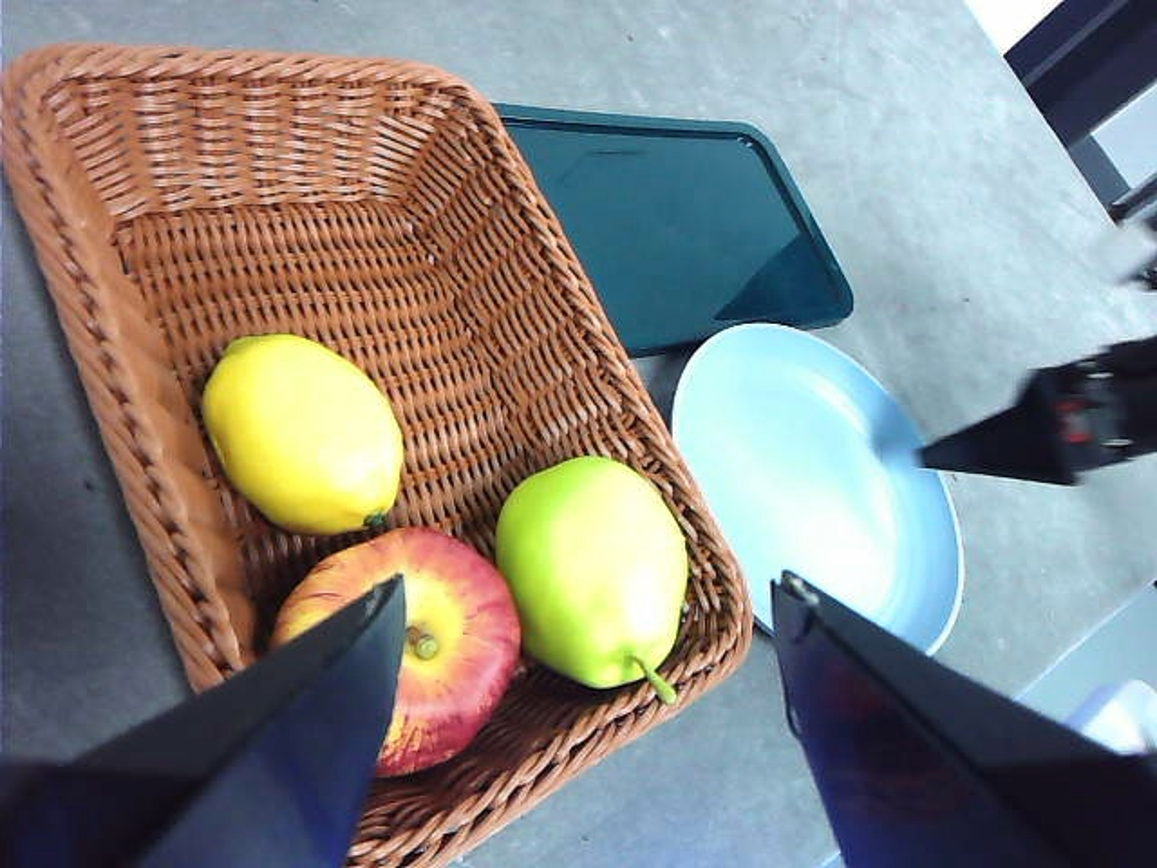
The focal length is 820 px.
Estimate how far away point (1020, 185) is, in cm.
79.5
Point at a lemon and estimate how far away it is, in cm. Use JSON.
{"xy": [302, 429], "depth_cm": 27.0}
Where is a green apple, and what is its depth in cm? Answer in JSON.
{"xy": [592, 550], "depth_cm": 27.7}
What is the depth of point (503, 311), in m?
0.369
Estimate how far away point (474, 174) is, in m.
0.372
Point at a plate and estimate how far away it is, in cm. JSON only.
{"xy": [798, 447], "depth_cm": 47.3}
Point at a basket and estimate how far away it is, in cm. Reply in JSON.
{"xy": [210, 198], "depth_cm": 34.6}
